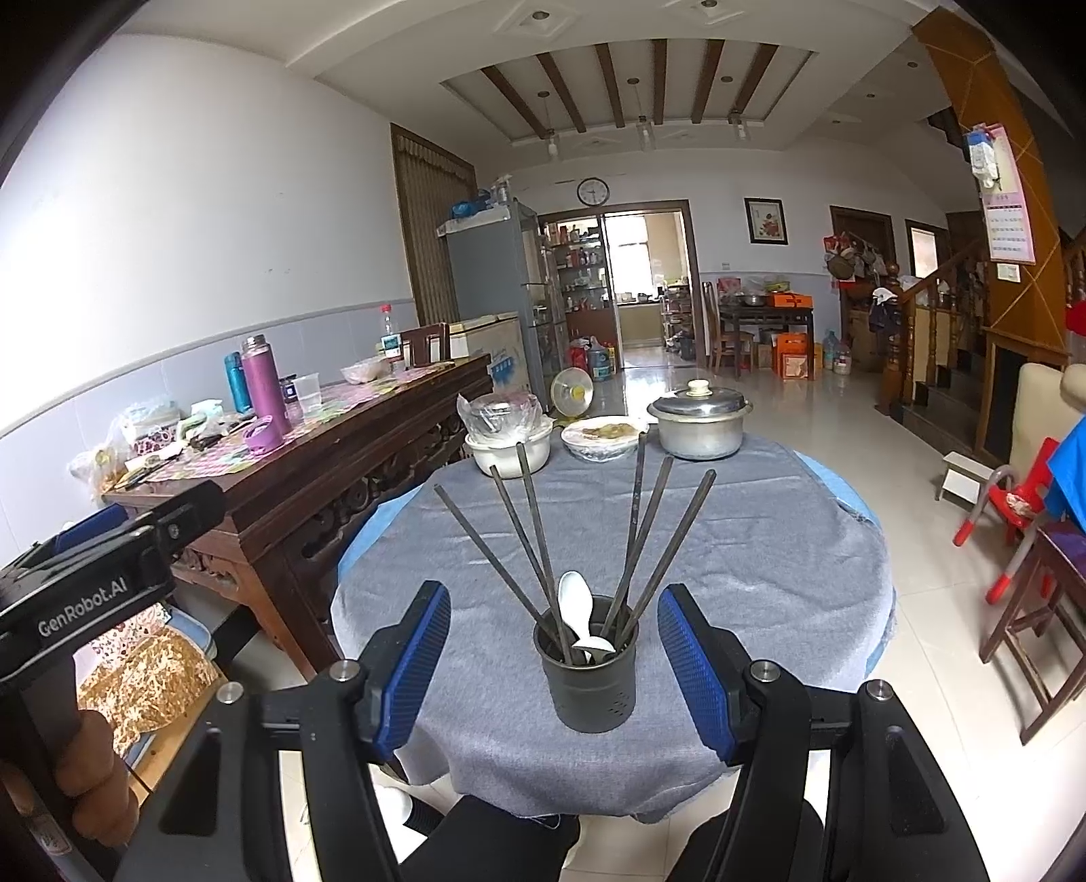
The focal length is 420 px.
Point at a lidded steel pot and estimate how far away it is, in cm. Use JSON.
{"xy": [700, 425], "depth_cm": 76.1}
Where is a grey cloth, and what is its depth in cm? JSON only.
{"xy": [747, 543], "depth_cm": 52.7}
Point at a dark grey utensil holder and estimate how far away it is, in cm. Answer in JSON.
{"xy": [592, 682], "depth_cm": 28.1}
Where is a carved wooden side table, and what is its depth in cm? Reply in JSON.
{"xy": [306, 462], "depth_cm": 60.2}
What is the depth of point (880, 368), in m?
3.434
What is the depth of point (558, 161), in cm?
393.8
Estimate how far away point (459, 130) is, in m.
2.700
